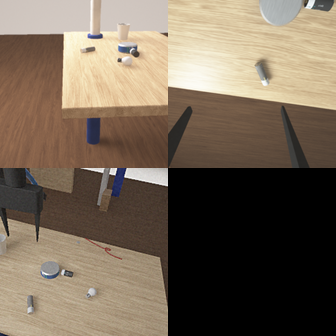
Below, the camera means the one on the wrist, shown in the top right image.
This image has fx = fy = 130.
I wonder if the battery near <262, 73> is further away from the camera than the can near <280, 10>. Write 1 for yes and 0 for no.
1

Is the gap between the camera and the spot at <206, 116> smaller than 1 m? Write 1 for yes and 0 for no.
0

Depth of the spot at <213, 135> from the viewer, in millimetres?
1812 mm

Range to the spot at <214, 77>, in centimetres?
40.3 cm

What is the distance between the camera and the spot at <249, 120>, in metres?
1.605 m

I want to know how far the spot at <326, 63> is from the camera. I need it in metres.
0.359 m

